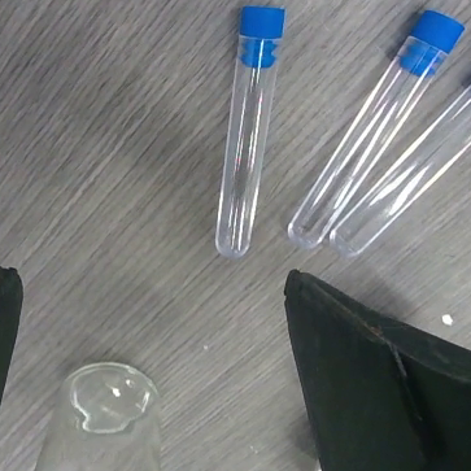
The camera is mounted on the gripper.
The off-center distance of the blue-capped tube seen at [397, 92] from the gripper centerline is 7.9 cm right.
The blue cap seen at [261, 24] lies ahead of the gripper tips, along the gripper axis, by 5.6 cm.
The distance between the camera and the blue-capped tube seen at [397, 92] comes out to 16.4 cm.
